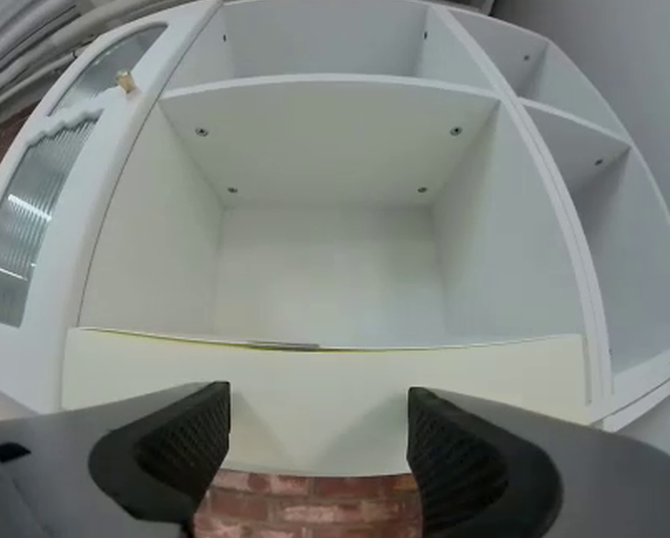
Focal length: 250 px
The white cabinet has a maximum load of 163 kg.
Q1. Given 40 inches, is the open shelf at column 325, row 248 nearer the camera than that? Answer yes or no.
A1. yes

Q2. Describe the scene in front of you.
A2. You are facing a white cabinet with empty open compartments, and a pale, flat-fronted panel runs across its lower part. Two dark gripper fingers reach in from the bottom corners, with some reddish brick visible between them. On the left there is a white door with ribbed glass, and more open compartments are on the right.

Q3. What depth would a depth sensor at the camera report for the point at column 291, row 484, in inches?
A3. About 13.9 inches.

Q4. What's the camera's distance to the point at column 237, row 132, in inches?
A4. The camera is 10.6 inches from the point at column 237, row 132.

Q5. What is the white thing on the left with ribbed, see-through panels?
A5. A cabinet door with glass panels

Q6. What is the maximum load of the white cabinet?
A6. The white cabinet's maximum load is 163 kg.

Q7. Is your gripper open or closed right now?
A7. Your gripper is open, with a wide gap between its two fingers.

